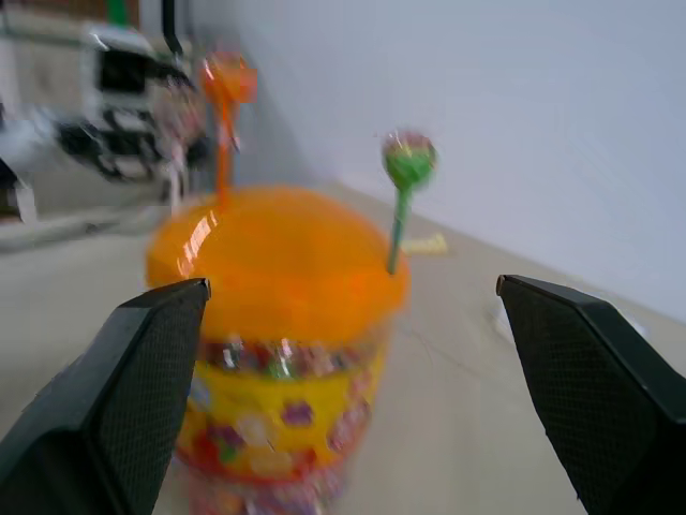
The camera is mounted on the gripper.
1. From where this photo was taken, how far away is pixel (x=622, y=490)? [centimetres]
Pixel (x=622, y=490) appears at a camera distance of 6.1 centimetres.
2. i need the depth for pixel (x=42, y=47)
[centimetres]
From the viewpoint of this photo, pixel (x=42, y=47) is 86.0 centimetres away.
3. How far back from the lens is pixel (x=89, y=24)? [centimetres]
The distance between the lens and pixel (x=89, y=24) is 90.3 centimetres.
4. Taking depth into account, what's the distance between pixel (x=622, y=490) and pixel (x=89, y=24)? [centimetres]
Measured point to point, pixel (x=622, y=490) and pixel (x=89, y=24) are 115.1 centimetres apart.
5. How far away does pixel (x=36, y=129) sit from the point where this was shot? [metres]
Pixel (x=36, y=129) is at a depth of 0.366 metres.
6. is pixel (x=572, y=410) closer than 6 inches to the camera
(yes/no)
Yes.
